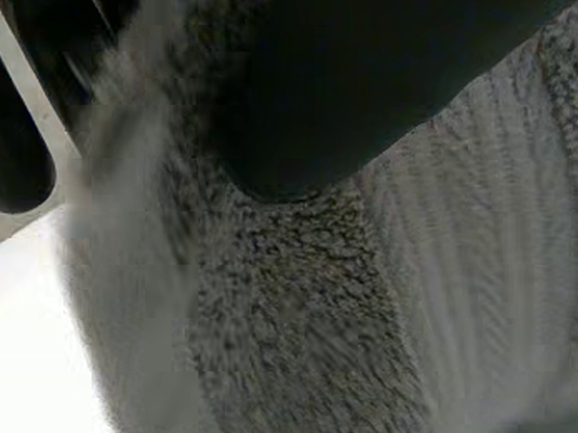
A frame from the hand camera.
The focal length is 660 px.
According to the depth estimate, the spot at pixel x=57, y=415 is 0.369 m from the camera.
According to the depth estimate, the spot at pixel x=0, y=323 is 0.501 m from the camera.
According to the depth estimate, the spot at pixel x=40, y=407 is 0.380 m from the camera.
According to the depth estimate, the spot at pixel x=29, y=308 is 0.506 m from the camera.
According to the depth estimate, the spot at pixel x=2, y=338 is 0.477 m from the camera.
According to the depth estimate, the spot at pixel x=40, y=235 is 0.643 m from the camera.
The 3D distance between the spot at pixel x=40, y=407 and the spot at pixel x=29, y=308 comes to 0.145 m.
